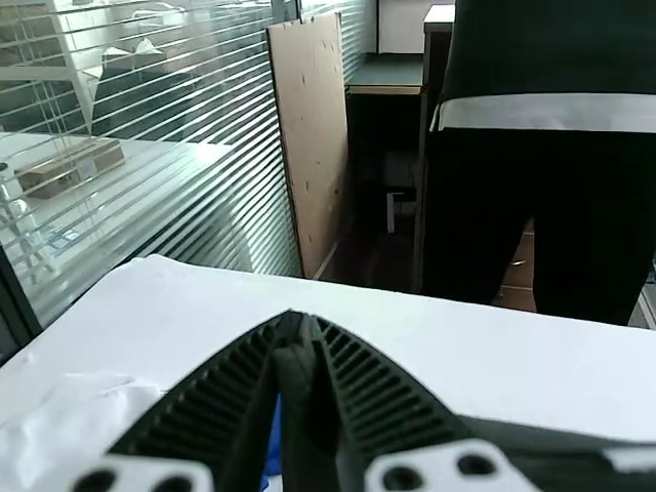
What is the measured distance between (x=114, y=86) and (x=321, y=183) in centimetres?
93.9

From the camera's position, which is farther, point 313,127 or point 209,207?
point 313,127

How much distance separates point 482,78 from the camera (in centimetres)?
90.1

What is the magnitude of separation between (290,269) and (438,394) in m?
1.073

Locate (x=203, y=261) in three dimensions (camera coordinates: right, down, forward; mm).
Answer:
(-273, 34, 1018)

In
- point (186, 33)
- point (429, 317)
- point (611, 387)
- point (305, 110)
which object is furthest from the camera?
point (305, 110)

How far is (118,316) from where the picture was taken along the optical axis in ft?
1.843

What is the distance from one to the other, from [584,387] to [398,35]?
2175 mm

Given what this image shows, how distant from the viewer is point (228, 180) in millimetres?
1100

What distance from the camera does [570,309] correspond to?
1023mm

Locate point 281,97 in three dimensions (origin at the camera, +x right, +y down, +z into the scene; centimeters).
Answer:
(-13.0, -41.5, 129.5)

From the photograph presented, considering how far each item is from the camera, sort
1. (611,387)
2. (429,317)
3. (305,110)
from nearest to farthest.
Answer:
1. (611,387)
2. (429,317)
3. (305,110)

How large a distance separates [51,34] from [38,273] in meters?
0.327

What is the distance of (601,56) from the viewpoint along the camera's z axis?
798 mm

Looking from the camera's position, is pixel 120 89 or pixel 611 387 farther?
pixel 120 89

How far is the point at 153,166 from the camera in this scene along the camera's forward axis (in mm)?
852

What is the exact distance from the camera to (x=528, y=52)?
2.755ft

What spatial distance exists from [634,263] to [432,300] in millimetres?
592

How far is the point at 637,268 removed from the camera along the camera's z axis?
91.0cm

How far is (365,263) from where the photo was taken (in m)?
2.030

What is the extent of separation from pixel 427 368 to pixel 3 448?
374mm

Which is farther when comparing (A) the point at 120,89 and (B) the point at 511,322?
(A) the point at 120,89

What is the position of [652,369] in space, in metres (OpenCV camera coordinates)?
(0.319, 0.121, 0.455)
